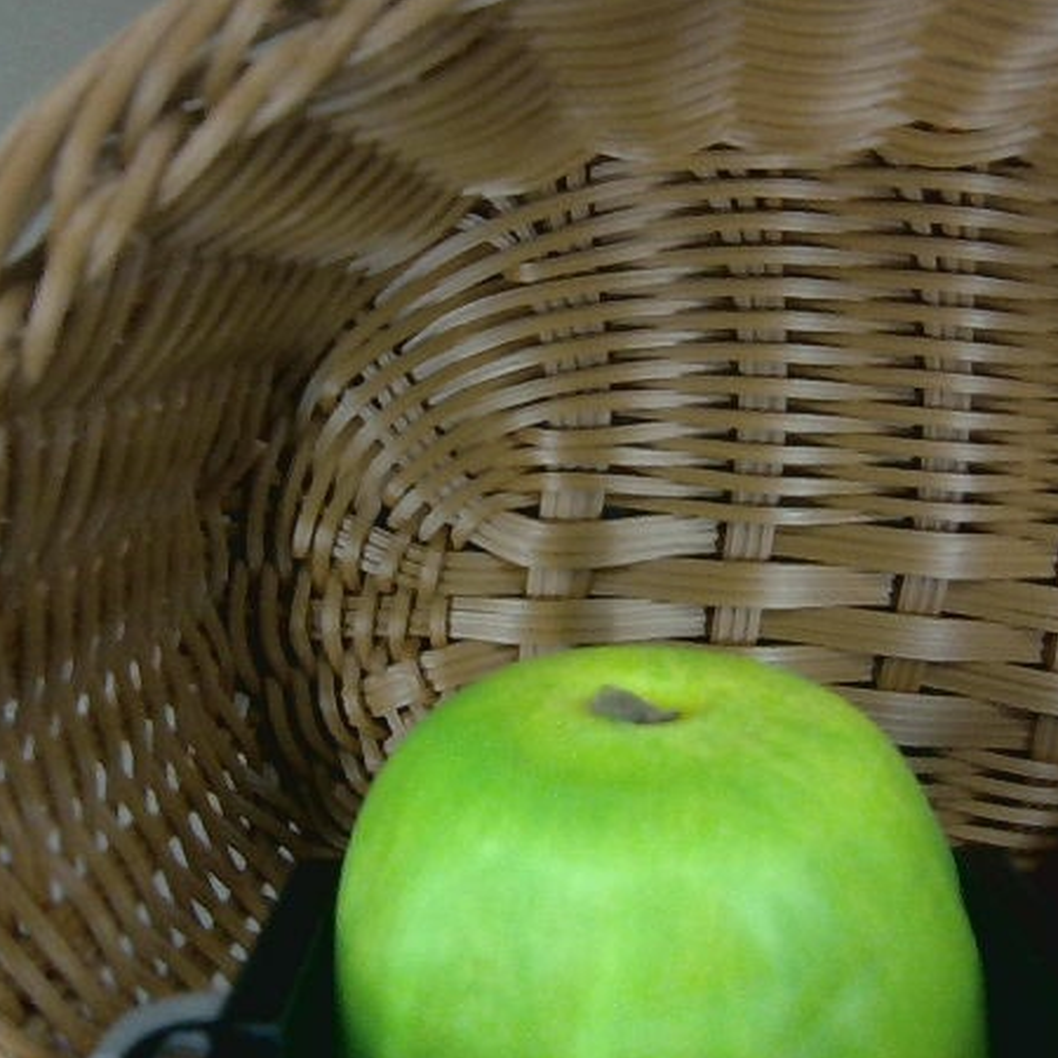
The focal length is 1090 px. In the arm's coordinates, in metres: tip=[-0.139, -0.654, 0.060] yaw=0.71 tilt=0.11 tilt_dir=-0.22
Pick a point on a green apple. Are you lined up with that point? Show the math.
Green apple: at (633, 849)
Going straight down, the gripper lands at: (607, 750)
Gap right in the image: about -0.005 m, after correcting for the viewing angle (in raw pixels, the point is right of the landing spot)
Gap up in the image: about 0.026 m, after correcting for the viewing angle (in raw pixels, the point is below the landing spot)
Image right, in the arm's axes = (cos(yaw), sin(yaw)) = (cos(0.71), sin(0.71)) = (0.758, 0.652)
Image up, in the arm's axes = (-sin(yaw), cos(yaw)) = (-0.652, 0.758)
Move = gap right * image right + gap up * image up = -0.005 * (0.758, 0.652) + 0.026 * (-0.652, 0.758) = (-0.021, 0.016) m
Target = tip + move = (-0.139, -0.654) + (-0.021, 0.016) = (-0.160, -0.638) m
Length of the move = sqrt((-0.021)^2 + 0.016^2) = 0.026 m
Lined up (within 0.02 m)? 0.026 >= 0.02, so no
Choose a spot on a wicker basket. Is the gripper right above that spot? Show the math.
Wicker basket: at (459, 302)
Going straight down, the gripper lands at: (607, 750)
Gap right in the image: about -0.024 m
Gap up in the image: about 0.084 m
Image right, in the arm's axes = (cos(yaw), sin(yaw)) = (cos(0.71), sin(0.71)) = (0.758, 0.652)
Image up, in the arm's axes = (-sin(yaw), cos(yaw)) = (-0.652, 0.758)
Move = gap right * image right + gap up * image up = -0.024 * (0.758, 0.652) + 0.084 * (-0.652, 0.758) = (-0.073, 0.048) m
Target = tip + move = (-0.139, -0.654) + (-0.073, 0.048) = (-0.212, -0.606) m
Length of the move = sqrt((-0.073)^2 + 0.048^2) = 0.087 m
Lined up (within 0.02 m)? 0.087 >= 0.02, so no
